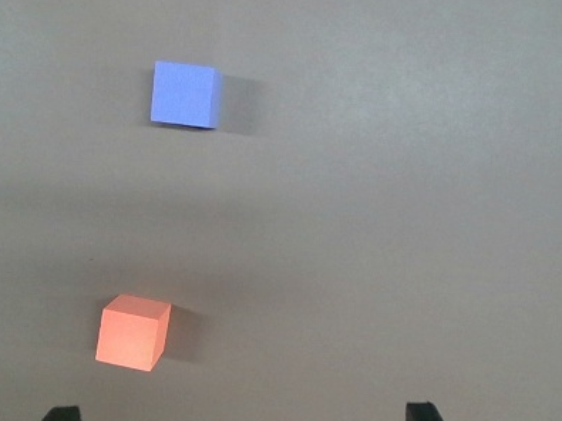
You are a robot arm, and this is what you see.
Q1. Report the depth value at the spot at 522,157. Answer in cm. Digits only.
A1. 60.5

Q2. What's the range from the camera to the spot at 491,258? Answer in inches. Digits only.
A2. 24.5

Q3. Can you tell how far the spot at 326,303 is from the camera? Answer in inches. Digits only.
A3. 25.2

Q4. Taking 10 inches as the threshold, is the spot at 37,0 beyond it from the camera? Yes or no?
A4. yes

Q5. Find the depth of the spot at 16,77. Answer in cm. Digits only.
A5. 61.7

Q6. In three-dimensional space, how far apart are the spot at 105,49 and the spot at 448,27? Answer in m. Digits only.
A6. 0.374

